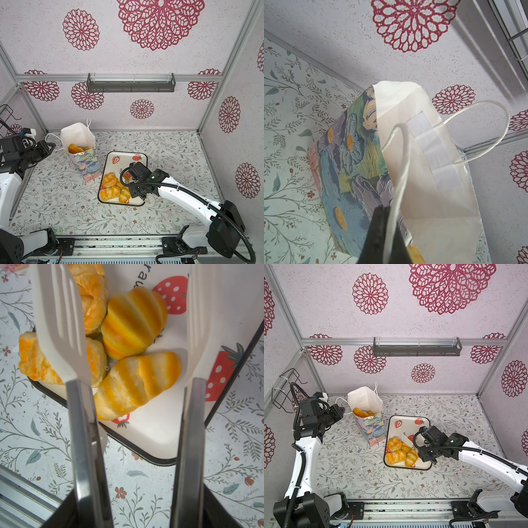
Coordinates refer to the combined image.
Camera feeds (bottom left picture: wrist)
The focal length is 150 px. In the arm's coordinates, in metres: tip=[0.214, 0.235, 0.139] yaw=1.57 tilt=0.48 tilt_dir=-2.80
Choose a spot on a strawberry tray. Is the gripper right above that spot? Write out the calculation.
Strawberry tray: at (160, 435)
Going straight down, the gripper lands at: (153, 425)
Offset right in the image ≈ 0.009 m
Offset up in the image ≈ -0.013 m
Image right, in the arm's axes = (cos(yaw), sin(yaw)) = (cos(1.57), sin(1.57)) = (0.001, 1.000)
Image up, in the arm's axes = (-sin(yaw), cos(yaw)) = (-1.000, 0.001)
Move = offset right · image right + offset up · image up = 0.009 · (0.001, 1.000) + (-0.013) · (-1.000, 0.001) = (0.013, 0.009) m
Goal = tip + move = (0.214, 0.235) + (0.013, 0.009) = (0.227, 0.244) m
Length of the move = √(0.013² + 0.009²) = 0.016 m
Lined up (within 0.02 m)? 0.016 < 0.02, so yes
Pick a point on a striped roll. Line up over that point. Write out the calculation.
Striped roll: at (137, 383)
Going straight down, the gripper lands at: (153, 425)
Offset right in the image ≈ -0.016 m
Offset up in the image ≈ 0.054 m
Image right, in the arm's axes = (cos(yaw), sin(yaw)) = (cos(1.57), sin(1.57)) = (0.001, 1.000)
Image up, in the arm's axes = (-sin(yaw), cos(yaw)) = (-1.000, 0.001)
Move = offset right · image right + offset up · image up = -0.016 · (0.001, 1.000) + 0.054 · (-1.000, 0.001) = (-0.054, -0.016) m
Goal = tip + move = (0.214, 0.235) + (-0.054, -0.016) = (0.160, 0.219) m
Length of the move = √((-0.054)² + (-0.016)²) = 0.056 m
Lined up before moving (within 0.02 m)? 0.056 ≥ 0.02, so no
